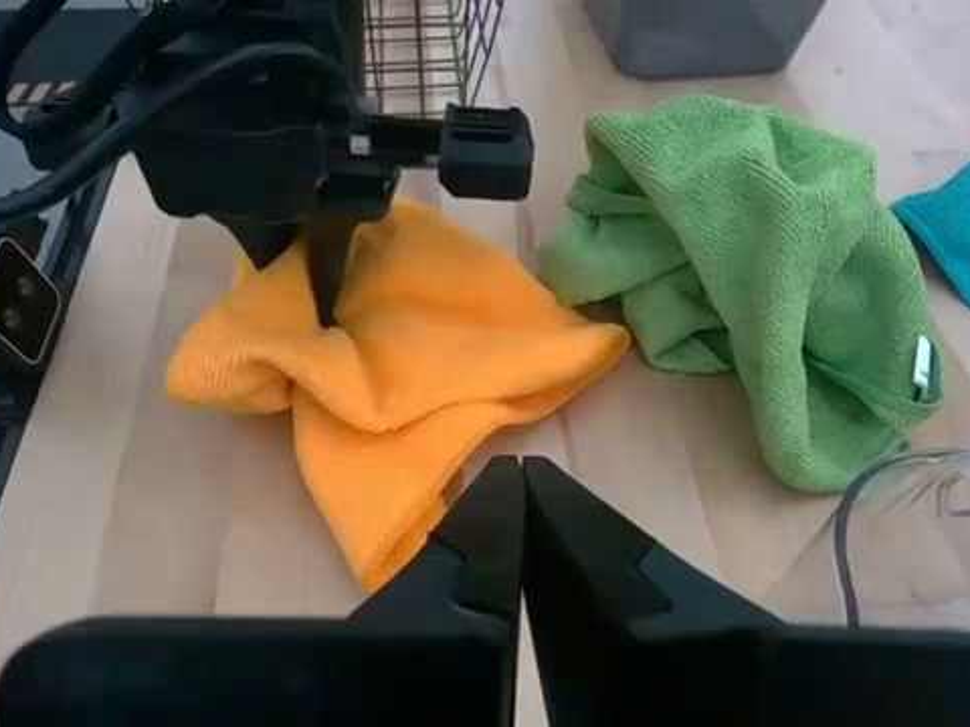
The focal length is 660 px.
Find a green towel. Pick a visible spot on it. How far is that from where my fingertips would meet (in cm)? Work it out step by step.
Where the fingertips would meet: at (528, 478), depth ≈ 10.9 cm
Green towel: at (734, 231), depth ≈ 24.3 cm
Forward = object depth − fingertip depth = 24.3 − 10.9 = 13.4 cm
Right of the fingertips ≈ 9.0 cm
Down from the fingertips ≈ -6.9 cm
Straight-line distance = √(forward² + right² + down²) = √(13.4² + 9.0² + (-6.9)²) = 17.6 cm
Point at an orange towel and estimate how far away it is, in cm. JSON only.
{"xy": [455, 356], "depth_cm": 25.8}
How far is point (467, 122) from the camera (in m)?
0.244
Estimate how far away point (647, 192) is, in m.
0.258
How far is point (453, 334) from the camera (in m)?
0.264
